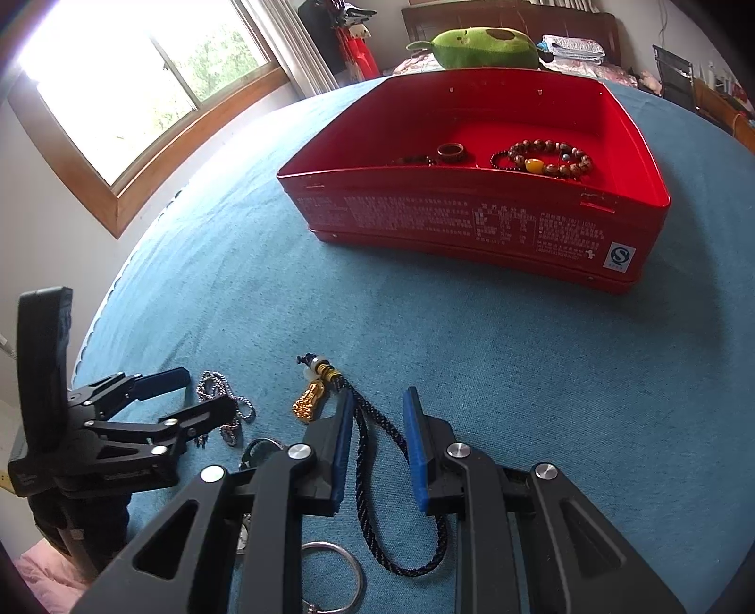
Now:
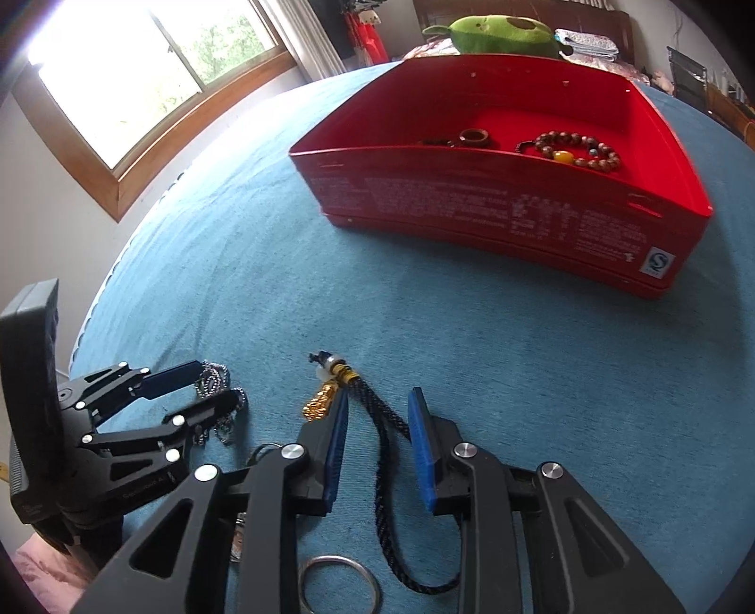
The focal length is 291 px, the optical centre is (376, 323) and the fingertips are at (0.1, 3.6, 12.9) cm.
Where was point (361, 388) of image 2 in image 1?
[343, 384]
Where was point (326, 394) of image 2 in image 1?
[312, 392]
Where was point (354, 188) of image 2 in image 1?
[335, 206]
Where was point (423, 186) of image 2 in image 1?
[395, 202]
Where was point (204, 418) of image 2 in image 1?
[198, 421]
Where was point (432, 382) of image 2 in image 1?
[405, 378]
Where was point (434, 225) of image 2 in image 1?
[408, 237]
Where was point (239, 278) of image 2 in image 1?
[236, 291]
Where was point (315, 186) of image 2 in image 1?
[302, 206]
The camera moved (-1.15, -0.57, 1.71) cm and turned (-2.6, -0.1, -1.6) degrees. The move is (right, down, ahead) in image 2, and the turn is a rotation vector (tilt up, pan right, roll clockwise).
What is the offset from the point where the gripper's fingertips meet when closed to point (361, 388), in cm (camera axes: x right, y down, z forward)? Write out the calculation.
Same point in image 1: (343, 384)
Lens distortion: small
Corrected for the turn = (343, 384) rotated by (2.6, 0.1, 1.6) degrees = (342, 369)
Disparity in x = 342 − 361 = -19 px
Pixels from centre = 342 − 376 = -34 px
Depth = (focal length × move right − pixels from centre × move ahead) ÷ disparity = (291 × (-1.15) − (-34) × 1.71) ÷ (-19) = (-334.65 − (-58.14)) ÷ (-19) = -276.51 ÷ (-19) = 14.6 cm
Right of the camera = (x − centre x) × depth ÷ focal length = (361 − 376) × 14.6 ÷ 291 = -0.8 cm
Down from the camera = (y − centre y) × depth ÷ focal length = (388 − 323) × 14.6 ÷ 291 = 3.3 cm
From the fingertips = (right, down, depth) − fingertips = (-0.8, 3.3, 14.6) − (0.1, 3.6, 12.9) = (-0.9, -0.3, 1.7) cm
Between the fingers? no
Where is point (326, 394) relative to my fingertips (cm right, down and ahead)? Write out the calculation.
Same point in image 1: (312, 392)
Lens distortion: small
Corrected for the turn = (312, 392) rotated by (2.6, 0.1, 1.6) degrees = (311, 376)
Disparity in y = 376 − 394 = -18 px
Pixels from centre = 376 − 323 = 53 px
Depth = (focal length × move down − pixels from centre × move ahead) ÷ disparity = (291 × (-0.57) − 53 × 1.71) ÷ (-18) = (-165.87 − 90.63) ÷ (-18) = -256.5 ÷ (-18) = 14.2 cm
Right of the camera = (x − centre x) × depth ÷ focal length = (326 − 376) × 14.2 ÷ 291 = -2.4 cm
Down from the camera = (y − centre y) × depth ÷ focal length = (394 − 323) × 14.2 ÷ 291 = 3.5 cm
From the fingertips = (right, down, depth) − fingertips = (-2.4, 3.5, 14.2) − (0.1, 3.6, 12.9) = (-2.5, -0.1, 1.3) cm
Between the fingers? maybe
